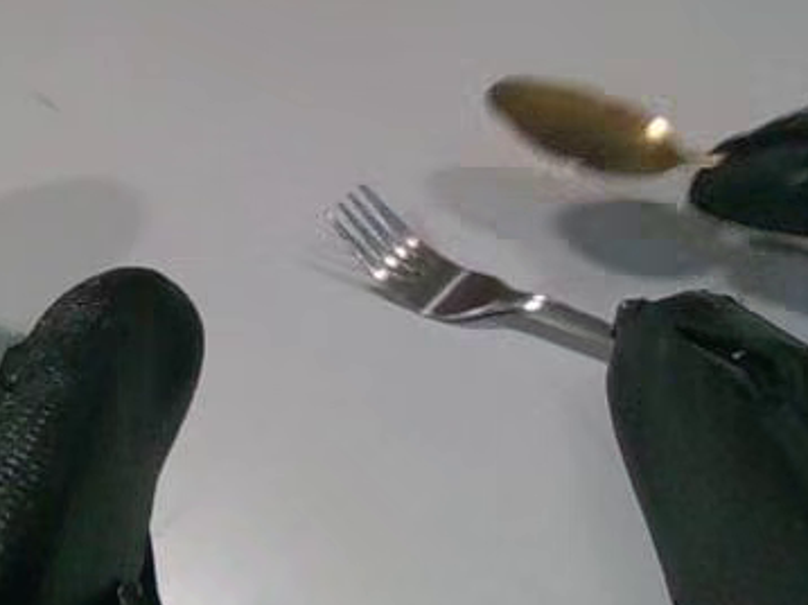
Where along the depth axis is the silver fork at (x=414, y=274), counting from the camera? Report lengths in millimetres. 307
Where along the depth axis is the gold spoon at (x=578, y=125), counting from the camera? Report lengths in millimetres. 275
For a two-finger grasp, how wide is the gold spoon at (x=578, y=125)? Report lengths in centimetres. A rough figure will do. 2
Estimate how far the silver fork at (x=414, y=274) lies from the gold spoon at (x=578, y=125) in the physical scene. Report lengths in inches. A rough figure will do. 3
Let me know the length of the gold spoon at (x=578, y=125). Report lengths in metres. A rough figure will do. 0.07
